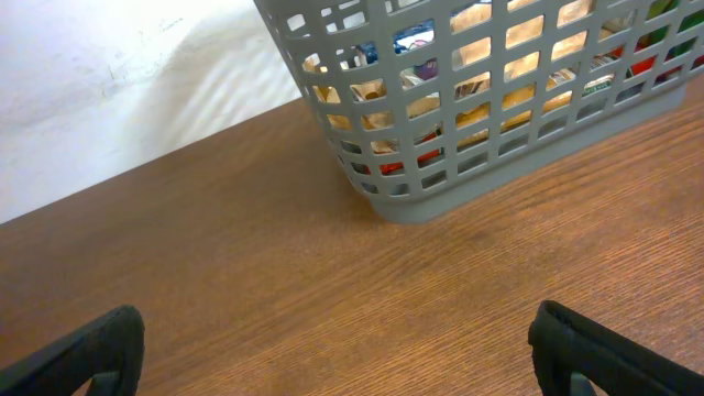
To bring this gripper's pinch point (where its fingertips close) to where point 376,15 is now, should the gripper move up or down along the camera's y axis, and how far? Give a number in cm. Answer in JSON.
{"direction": "up", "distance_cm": 12.9}

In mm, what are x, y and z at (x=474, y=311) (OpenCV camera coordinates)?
(84, 79, 248)

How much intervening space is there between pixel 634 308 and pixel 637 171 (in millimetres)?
135

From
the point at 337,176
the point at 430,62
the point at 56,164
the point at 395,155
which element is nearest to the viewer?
the point at 430,62

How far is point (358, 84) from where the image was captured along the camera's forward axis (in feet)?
0.70

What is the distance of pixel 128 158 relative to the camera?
582mm

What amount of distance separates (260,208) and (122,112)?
1.033ft

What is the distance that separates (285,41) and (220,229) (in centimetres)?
25.6

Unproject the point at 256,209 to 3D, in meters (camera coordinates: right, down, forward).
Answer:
(-0.110, 0.012, 0.407)

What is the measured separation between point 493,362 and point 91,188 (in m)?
0.64

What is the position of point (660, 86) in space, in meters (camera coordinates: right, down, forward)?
(0.264, -0.097, 0.303)

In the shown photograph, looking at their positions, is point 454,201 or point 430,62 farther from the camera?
point 454,201

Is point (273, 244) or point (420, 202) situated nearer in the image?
point (420, 202)

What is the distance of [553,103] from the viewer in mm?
281

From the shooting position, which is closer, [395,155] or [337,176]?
[395,155]

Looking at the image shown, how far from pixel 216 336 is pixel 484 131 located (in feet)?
0.90

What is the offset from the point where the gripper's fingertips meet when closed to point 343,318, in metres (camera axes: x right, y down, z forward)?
(-0.006, 0.058, 0.178)

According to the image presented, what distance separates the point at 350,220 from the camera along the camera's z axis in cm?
35.1

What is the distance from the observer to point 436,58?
21.3cm

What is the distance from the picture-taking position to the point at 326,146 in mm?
464

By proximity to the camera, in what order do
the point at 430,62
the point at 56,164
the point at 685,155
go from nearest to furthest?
the point at 430,62 → the point at 685,155 → the point at 56,164

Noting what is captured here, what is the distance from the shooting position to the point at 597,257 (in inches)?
9.86

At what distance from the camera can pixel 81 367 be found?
2.54 inches

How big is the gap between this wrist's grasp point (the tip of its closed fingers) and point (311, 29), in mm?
159

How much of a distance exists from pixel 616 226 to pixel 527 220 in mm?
61

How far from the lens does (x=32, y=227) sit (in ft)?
1.76

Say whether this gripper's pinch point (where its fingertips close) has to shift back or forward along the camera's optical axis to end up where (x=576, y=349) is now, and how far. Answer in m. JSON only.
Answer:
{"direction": "back", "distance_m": 0.019}
